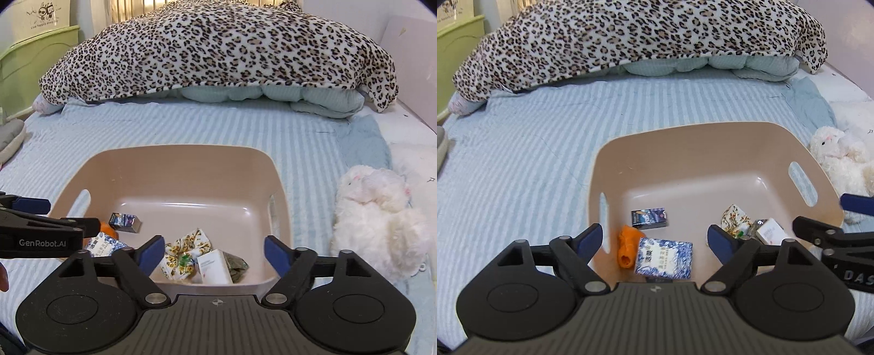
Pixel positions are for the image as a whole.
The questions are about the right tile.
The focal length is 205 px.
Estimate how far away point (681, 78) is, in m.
0.624
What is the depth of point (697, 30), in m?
0.485
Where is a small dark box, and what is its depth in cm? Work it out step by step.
Position in the image: (648, 219)
Opposite edges: (631, 220), (666, 217)
Size in pixels = sqrt((666 - 631)^2 + (220 - 217)^2) = 35 px
True size ≈ 5.0 cm
Distance from the camera = focal length * true size / size in pixels = 205 * 5.0 / 35 = 29.3 cm
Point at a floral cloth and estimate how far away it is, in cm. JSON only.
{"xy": [735, 219], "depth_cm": 28.6}
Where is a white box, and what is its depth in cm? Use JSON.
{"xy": [772, 231], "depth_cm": 23.6}
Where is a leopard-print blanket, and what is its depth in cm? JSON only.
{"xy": [644, 36], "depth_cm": 50.2}
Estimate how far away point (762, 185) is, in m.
0.341
